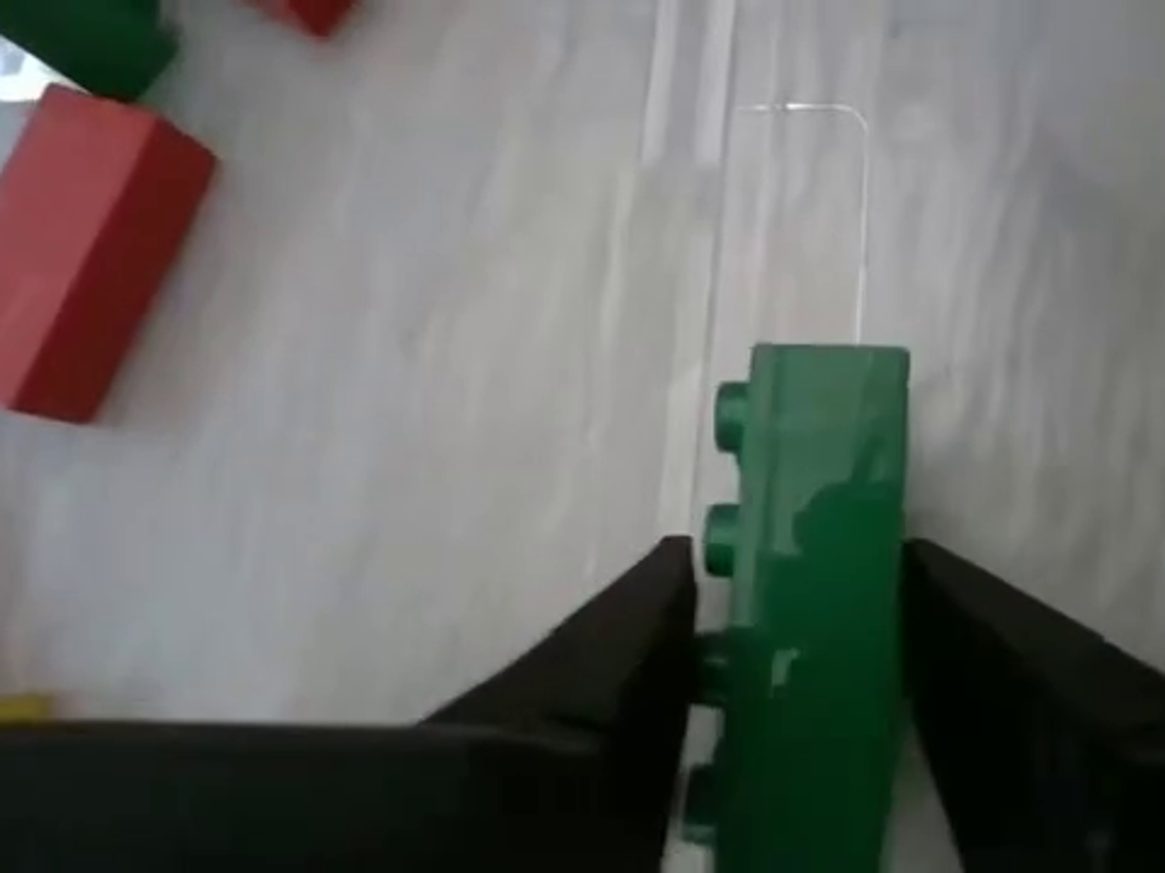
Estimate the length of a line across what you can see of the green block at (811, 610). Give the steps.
Actual size ≈ 1.8 cm
Edges: (733, 605), (898, 616)
Apparent size = sqrt((898 - 733)^2 + (616 - 605)^2) = 165 px
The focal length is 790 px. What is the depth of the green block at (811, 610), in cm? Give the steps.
Depth = focal length * actual size / apparent size = 790 * 1.8 / 165 = 8.6 cm
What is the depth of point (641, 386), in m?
0.133
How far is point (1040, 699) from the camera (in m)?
0.065
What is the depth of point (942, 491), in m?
0.120
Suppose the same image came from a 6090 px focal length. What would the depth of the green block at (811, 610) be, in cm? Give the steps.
Depth = focal length * actual size / apparent size = 6090 * 1.8 / 165 = 66.4 cm
